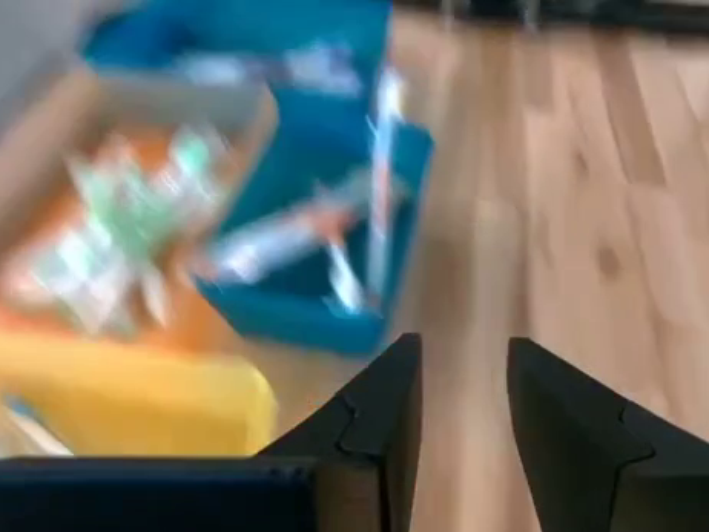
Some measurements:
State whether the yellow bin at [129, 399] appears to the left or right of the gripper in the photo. left
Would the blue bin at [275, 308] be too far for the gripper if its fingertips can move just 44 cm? no
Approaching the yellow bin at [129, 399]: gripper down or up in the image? down
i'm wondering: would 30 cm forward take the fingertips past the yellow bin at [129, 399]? yes
